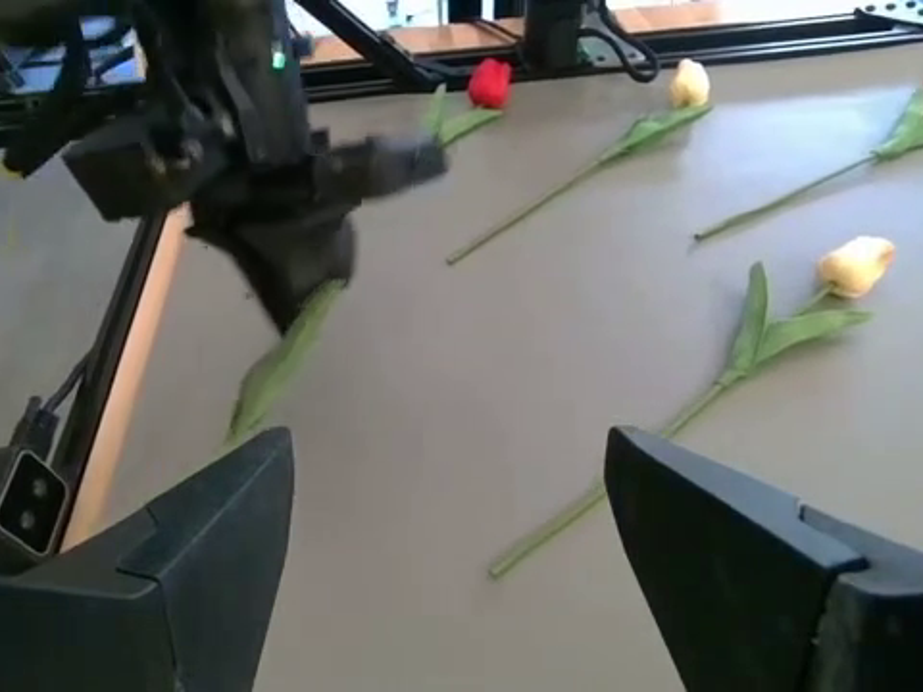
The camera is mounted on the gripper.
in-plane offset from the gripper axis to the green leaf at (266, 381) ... left by 8.0cm; down by 7.0cm
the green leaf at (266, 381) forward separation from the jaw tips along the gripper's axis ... 19.1cm
